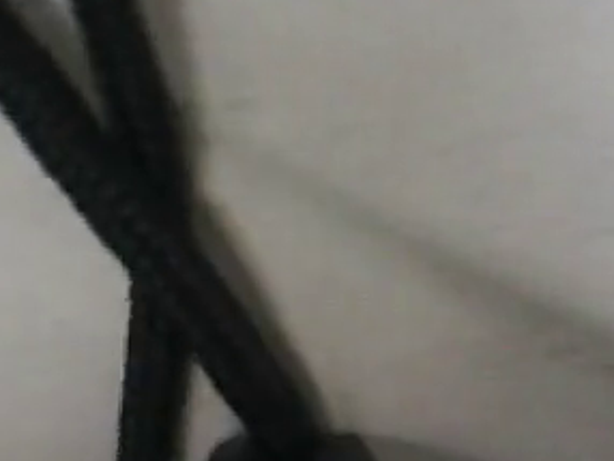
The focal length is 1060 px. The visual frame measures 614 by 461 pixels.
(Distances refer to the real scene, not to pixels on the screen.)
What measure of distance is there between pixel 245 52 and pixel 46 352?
4.2 centimetres

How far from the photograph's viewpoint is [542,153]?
0.106 m

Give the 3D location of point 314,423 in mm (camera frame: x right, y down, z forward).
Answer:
(1, 21, 116)

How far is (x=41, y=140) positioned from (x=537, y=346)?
55 mm

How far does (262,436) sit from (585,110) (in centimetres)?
4.6

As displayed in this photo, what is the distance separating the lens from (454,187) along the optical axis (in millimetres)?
108

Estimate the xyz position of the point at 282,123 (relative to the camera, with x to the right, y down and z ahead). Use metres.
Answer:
(-0.003, -0.011, 0.108)

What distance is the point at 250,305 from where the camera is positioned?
11.4cm

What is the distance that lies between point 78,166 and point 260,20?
0.076 feet

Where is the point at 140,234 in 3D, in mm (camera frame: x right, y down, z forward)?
(-16, 0, 103)

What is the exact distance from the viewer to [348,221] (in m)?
0.110

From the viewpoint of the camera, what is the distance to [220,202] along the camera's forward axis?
0.111m

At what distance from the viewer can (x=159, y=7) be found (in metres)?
0.106

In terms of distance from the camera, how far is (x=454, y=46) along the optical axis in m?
0.104

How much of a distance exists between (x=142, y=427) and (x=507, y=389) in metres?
0.040

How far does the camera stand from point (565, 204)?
0.351 feet

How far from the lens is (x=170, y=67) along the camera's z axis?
0.108m
